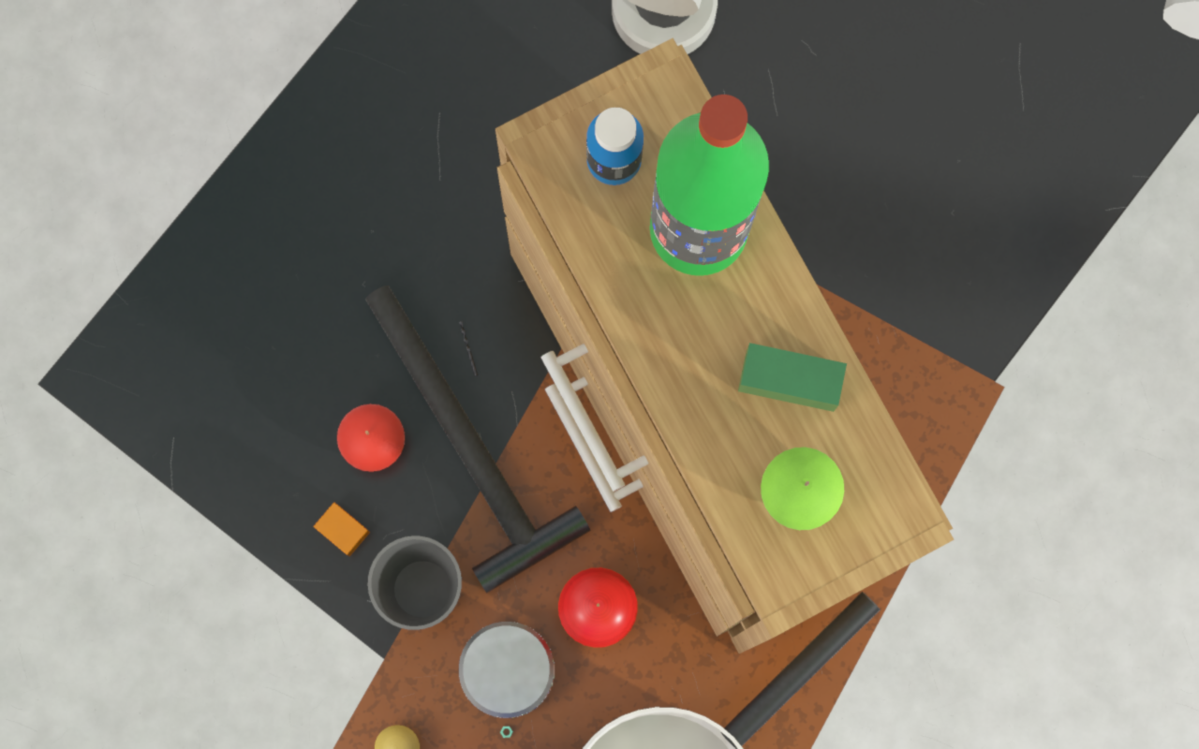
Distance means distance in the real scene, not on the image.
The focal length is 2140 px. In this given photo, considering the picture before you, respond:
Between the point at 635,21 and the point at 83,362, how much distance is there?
1.978 feet

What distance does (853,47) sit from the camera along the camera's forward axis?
2.030m

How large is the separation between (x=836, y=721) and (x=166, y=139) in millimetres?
1212

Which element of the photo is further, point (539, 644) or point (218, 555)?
point (218, 555)

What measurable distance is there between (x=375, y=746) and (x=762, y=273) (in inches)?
22.86

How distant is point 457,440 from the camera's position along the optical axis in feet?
6.369

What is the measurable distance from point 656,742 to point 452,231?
50.8cm

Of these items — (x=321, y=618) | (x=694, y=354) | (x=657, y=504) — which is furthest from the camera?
(x=321, y=618)

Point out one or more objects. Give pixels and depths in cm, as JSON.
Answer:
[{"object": "hammer", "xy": [475, 456], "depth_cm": 193.7}, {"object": "bottle", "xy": [614, 146], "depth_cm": 156.2}]

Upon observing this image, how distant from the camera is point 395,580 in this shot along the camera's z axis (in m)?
1.940

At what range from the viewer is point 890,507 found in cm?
160.8

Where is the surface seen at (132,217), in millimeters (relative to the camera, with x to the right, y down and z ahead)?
(-642, -216, 2938)

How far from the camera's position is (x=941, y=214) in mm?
2004

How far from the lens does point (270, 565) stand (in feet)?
6.386

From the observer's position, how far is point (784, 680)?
182.6 centimetres

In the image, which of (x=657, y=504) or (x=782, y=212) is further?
(x=782, y=212)

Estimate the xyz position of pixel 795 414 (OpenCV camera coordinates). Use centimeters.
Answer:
(14.9, 3.0, 161.9)

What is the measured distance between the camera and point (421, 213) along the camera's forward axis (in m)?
2.001
